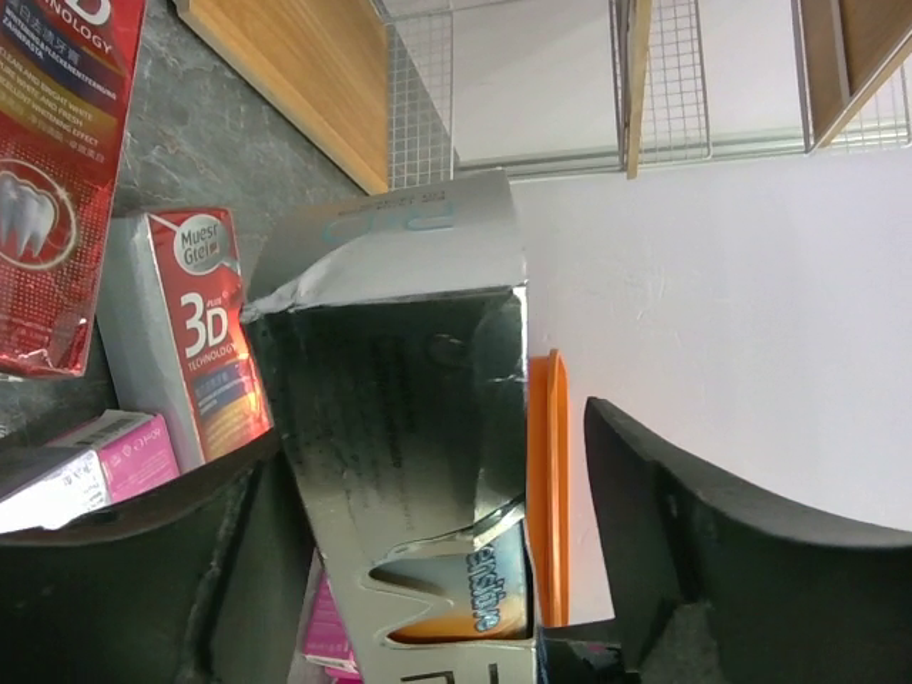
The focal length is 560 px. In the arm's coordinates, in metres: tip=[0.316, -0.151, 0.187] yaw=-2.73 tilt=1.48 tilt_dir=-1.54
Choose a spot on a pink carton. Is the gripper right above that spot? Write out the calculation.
Pink carton: at (131, 442)
Going straight down, the gripper lands at: (55, 432)
Error right in the image ~ 0.042 m
Error up in the image ~ 0.002 m
Image right, in the arm's axes = (cos(yaw), sin(yaw)) = (cos(-2.73), sin(-2.73)) = (-0.916, -0.400)
Image up, in the arm's axes = (-sin(yaw), cos(yaw)) = (0.400, -0.916)
Move = error right * image right + error up * image up = 0.042 * (-0.916, -0.400) + 0.002 * (0.400, -0.916) = (-0.038, -0.019) m
Target = tip + move = (0.316, -0.151) + (-0.038, -0.019) = (0.278, -0.170) m
Length of the move = sqrt((-0.038)**2 + (-0.019)**2) = 0.042 m
Lined up (within 0.02 m)? 0.042 >= 0.02, so no
